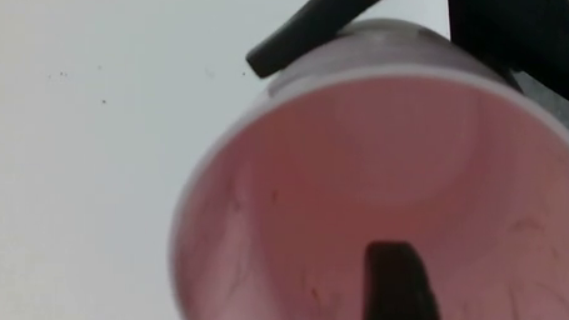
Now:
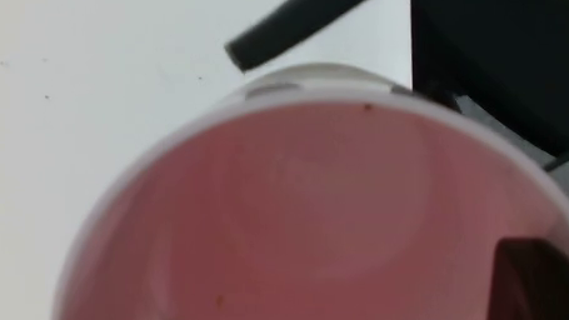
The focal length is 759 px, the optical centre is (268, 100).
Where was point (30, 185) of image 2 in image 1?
[93, 184]
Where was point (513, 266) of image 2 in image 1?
on the gripper
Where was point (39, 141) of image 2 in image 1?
[98, 143]
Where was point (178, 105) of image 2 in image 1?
[223, 101]
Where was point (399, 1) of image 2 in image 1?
out of view
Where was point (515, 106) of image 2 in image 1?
out of view
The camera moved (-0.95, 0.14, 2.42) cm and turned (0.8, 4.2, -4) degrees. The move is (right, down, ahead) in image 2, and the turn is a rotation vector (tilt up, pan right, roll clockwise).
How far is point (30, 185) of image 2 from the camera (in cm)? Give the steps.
In image 1: (93, 184)
Lens distortion: small
Corrected for the turn = (93, 184) rotated by (-0.8, -4.2, 4) degrees = (27, 182)
Parallax in x = 27 − 30 = -3 px, too small to triangulate
Estimated depth ≈ 34.6 cm
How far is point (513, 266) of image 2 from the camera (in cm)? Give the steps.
In image 1: it moves with the camera, so can't triangulate
Estimated depth ≈ 10.5 cm
